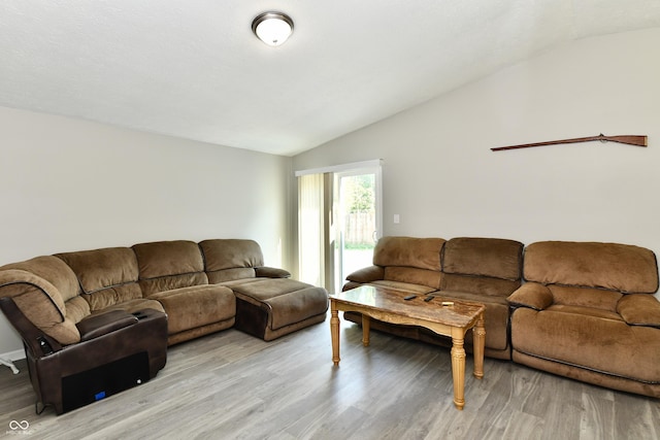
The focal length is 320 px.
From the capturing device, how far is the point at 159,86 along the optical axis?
2.80 metres

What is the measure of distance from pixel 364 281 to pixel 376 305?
3.74ft

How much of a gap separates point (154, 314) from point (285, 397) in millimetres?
1270

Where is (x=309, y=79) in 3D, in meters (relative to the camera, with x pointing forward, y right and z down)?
(3.04, -0.19, -1.35)

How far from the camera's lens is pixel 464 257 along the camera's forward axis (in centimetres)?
344

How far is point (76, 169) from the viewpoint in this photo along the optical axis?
10.6ft

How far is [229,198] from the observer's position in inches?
183

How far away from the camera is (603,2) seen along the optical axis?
2486 millimetres

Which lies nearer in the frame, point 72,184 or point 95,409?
point 95,409

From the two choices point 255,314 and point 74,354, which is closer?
point 74,354

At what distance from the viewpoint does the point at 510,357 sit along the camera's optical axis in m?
2.66

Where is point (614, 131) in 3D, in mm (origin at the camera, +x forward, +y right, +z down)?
(2930, 2634, -822)

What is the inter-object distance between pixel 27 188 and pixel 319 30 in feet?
9.91

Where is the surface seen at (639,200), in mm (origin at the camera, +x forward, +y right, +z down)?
(2816, 2762, -175)

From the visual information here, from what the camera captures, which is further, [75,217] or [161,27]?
[75,217]

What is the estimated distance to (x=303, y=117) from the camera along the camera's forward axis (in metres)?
3.90

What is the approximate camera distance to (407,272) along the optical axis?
379cm

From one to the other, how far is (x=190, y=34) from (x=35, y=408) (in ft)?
8.99

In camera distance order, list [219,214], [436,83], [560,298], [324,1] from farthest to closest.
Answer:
[219,214] > [436,83] > [560,298] > [324,1]

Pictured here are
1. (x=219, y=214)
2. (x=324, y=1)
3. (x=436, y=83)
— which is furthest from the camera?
(x=219, y=214)

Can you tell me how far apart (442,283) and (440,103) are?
2200 mm

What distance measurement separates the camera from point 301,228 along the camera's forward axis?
516cm

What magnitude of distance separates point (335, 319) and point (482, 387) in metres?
1.20
